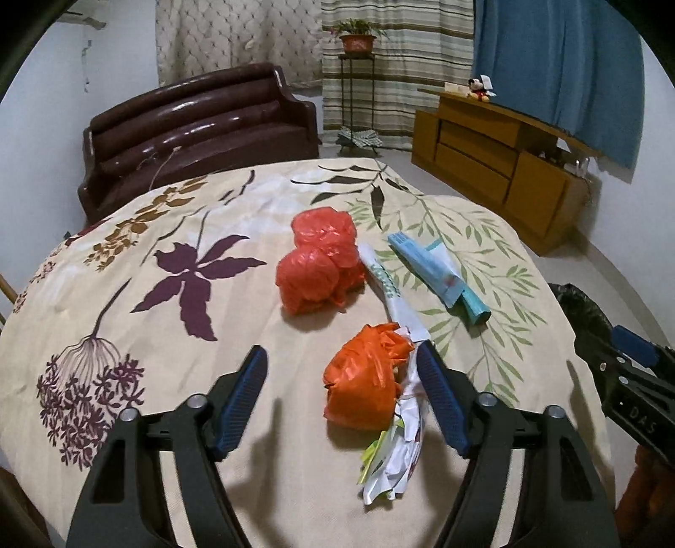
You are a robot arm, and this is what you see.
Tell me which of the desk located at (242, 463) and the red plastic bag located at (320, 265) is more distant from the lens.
the red plastic bag
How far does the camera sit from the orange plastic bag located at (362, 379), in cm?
It's roughly 10.3 centimetres from the lens.
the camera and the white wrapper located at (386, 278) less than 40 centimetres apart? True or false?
True.
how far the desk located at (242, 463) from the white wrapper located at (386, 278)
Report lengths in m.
Roughly 0.150 metres in a straight line.
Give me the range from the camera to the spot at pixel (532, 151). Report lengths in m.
It's about 1.010 metres away.
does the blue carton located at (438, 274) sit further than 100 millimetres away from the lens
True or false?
True.
